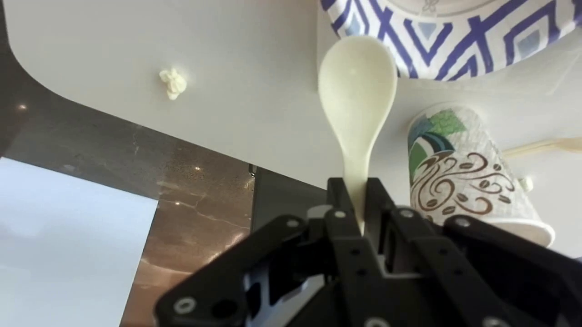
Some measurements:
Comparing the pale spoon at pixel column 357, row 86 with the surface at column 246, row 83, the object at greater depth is the surface at column 246, row 83.
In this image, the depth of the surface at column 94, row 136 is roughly 1613 millimetres.
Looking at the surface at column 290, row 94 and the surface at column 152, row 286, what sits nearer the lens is the surface at column 290, row 94.
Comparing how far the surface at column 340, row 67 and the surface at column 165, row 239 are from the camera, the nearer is the surface at column 340, row 67.
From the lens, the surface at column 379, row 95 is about 159 millimetres away.
